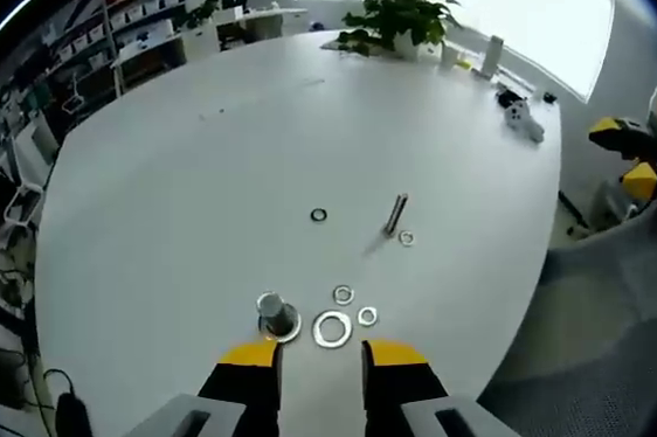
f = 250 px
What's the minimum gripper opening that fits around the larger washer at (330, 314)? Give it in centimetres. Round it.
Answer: 4 centimetres
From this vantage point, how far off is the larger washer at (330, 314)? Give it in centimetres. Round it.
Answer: 22 centimetres
